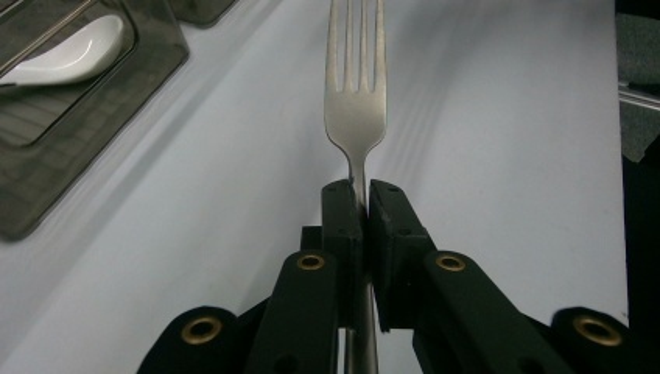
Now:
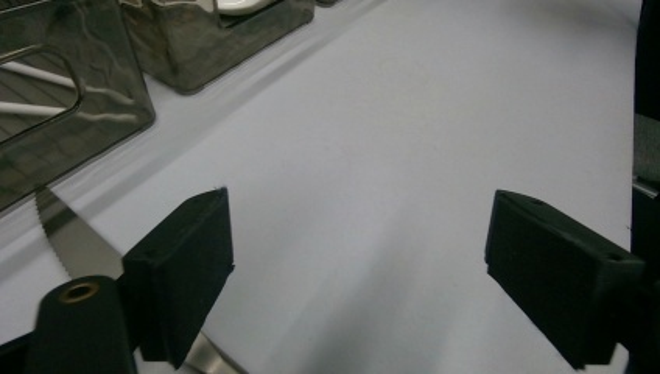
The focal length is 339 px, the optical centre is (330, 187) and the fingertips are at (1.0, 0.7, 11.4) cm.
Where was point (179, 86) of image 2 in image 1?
[6, 232]
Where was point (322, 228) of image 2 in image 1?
out of view
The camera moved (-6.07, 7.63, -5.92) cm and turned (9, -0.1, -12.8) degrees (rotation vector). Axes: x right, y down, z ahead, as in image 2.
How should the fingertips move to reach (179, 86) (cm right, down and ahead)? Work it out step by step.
Match in image 1: (6, 232)
Lens distortion: small
With the camera's turn undone = (6, 232) rotated by (-9, 0.1, 12.8) degrees = (-6, 212)
Disparity in x = -6 - 179 = -185 px
Pixels from centre = -6 - 330 = -336 px
Depth = (focal length * move right - pixels from centre * move ahead) / disparity = (339 * (-6.07) - (-336) * (-5.92)) / (-185) = (-2057.73 - 1989.12) / (-185) = -4046.85 / (-185) = 21.9 cm
Right of the camera = (x - centre x) * depth / focal length = (179 - 330) * 21.9 / 339 = -9.8 cm
Down from the camera = (y - centre y) * depth / focal length = (86 - 187) * 21.9 / 339 = -6.5 cm
From the fingertips = (right, down, depth) - fingertips = (-9.8, -6.5, 21.9) - (1.0, 0.7, 11.4) = (-10.8, -7.2, 10.5) cm
Would the fingertips close on that exact spot? no
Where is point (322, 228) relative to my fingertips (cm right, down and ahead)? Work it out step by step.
Match in image 1: out of view, so can't triangulate
Depth: about 17.1 cm
Right of the camera = (x - centre x) * depth / focal length = (322 - 330) * 17.1 / 339 = -0.4 cm
Down from the camera = (y - centre y) * depth / focal length = (228 - 187) * 17.1 / 339 = 2.1 cm
From the fingertips = (right, down, depth) - fingertips = (-0.4, 2.1, 17.1) - (1.0, 0.7, 11.4) = (-1.4, 1.4, 5.7) cm
Would the fingertips close on that exact spot? no
